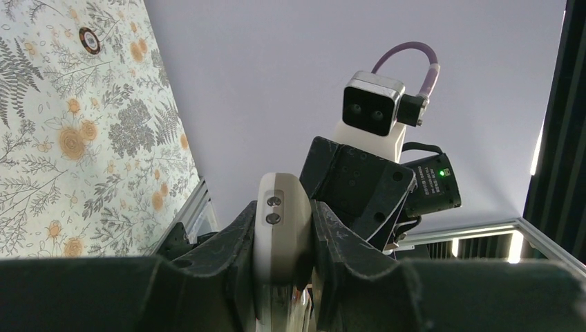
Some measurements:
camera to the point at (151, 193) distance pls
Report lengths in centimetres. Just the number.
58
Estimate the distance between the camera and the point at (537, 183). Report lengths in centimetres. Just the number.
227
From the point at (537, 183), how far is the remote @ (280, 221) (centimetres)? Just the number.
288
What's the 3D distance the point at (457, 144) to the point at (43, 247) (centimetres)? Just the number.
89
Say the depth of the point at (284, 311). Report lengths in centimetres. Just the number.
10
